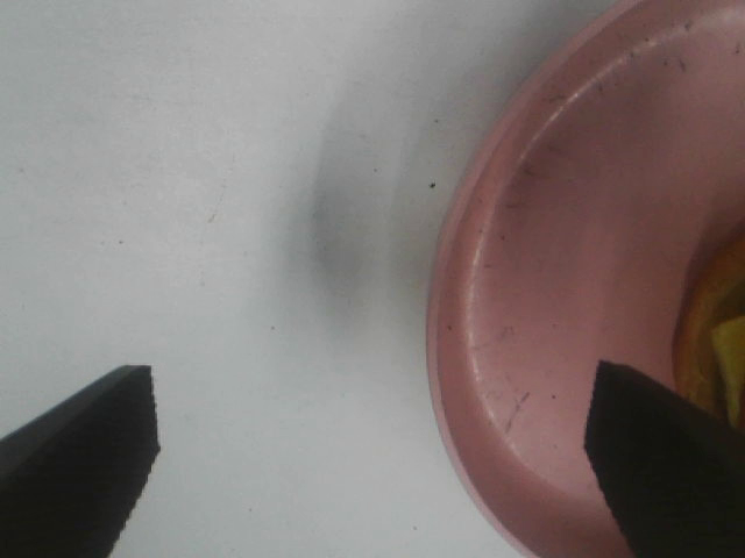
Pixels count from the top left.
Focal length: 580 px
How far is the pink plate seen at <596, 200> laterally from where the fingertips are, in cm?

7.4 right

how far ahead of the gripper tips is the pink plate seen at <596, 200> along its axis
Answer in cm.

7.9

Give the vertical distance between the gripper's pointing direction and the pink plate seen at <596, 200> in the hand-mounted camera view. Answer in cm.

2.2 up

